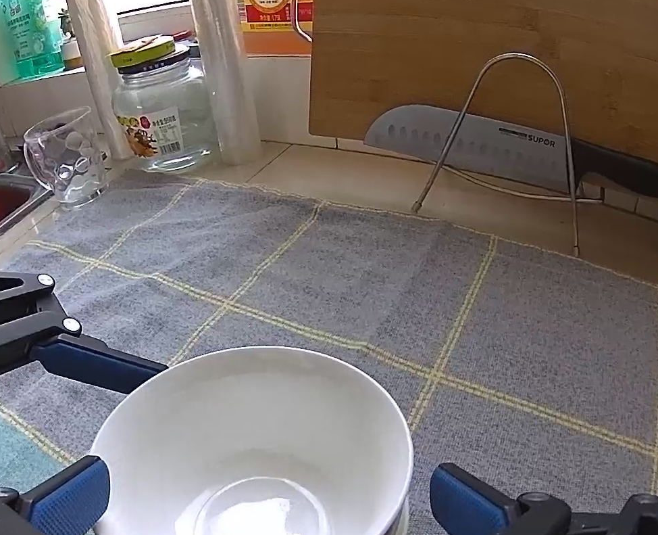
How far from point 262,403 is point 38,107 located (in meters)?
0.815

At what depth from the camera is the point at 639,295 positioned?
33.9 centimetres

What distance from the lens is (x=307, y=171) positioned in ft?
1.715

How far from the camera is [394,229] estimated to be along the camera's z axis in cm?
41.6

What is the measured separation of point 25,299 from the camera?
0.175 meters

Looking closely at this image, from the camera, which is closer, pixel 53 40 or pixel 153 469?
pixel 153 469

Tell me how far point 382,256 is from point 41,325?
269mm

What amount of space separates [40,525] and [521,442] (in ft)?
0.793

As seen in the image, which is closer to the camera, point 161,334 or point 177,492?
point 177,492

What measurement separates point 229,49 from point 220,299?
0.278m

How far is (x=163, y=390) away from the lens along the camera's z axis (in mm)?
167

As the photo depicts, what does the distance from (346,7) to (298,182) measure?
18.3 cm

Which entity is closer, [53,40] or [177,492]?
[177,492]

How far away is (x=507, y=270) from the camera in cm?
36.9

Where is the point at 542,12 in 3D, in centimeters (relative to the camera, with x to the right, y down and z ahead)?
(17.7, -21.3, 34.9)

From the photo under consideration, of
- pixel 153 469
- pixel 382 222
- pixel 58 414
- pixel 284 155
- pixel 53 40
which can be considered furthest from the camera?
pixel 53 40

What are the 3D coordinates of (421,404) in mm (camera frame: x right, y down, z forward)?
(53, 76, 277)

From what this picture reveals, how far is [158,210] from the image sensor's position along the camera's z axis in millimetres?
477

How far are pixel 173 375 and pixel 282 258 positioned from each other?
0.231 metres

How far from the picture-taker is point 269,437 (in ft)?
0.576

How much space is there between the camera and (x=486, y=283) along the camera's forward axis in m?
0.360

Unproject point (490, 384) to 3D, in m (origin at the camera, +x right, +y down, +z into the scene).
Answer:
(0.098, 0.066, 0.285)

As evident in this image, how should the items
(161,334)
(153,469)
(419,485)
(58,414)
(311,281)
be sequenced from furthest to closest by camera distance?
(311,281) → (161,334) → (58,414) → (419,485) → (153,469)
